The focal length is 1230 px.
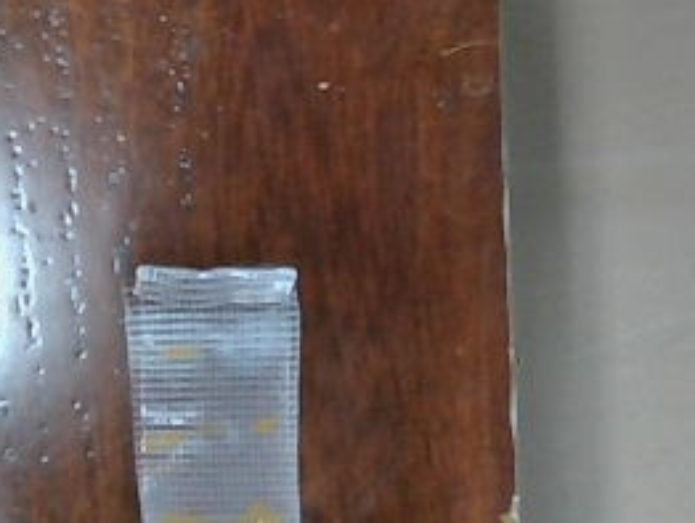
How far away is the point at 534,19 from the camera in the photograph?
1.442 ft

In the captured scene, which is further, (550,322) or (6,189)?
(550,322)

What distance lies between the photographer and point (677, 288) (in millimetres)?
462

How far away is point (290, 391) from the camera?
0.237m

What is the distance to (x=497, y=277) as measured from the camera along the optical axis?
9.38 inches

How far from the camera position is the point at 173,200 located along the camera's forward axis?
23.0cm

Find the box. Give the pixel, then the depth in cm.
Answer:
(346, 147), 23.1 cm

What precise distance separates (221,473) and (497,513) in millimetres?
55

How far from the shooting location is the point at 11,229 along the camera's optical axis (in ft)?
0.749

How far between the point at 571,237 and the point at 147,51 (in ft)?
0.855

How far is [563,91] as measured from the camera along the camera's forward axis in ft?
1.461

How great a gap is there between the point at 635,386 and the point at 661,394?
0.010 meters

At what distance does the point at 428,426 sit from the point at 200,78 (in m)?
0.080

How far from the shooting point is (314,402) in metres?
0.239

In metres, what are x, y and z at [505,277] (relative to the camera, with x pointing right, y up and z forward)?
(0.030, -0.003, 0.239)

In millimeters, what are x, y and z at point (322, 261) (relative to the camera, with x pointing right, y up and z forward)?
(-5, 0, 235)
